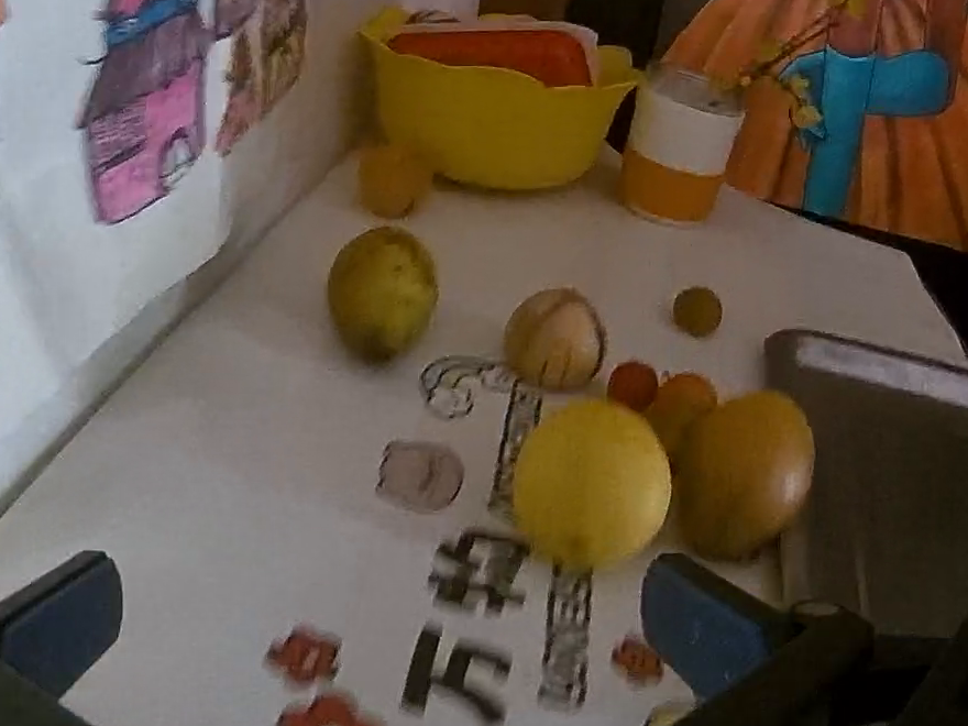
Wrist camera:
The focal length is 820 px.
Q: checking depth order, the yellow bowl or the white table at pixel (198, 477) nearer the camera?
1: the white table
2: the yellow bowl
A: 1: the white table
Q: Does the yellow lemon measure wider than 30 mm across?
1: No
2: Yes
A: 2: Yes
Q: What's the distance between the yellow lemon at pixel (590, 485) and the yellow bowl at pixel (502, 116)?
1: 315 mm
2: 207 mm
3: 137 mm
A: 1: 315 mm
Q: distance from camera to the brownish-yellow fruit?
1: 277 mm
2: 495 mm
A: 1: 277 mm
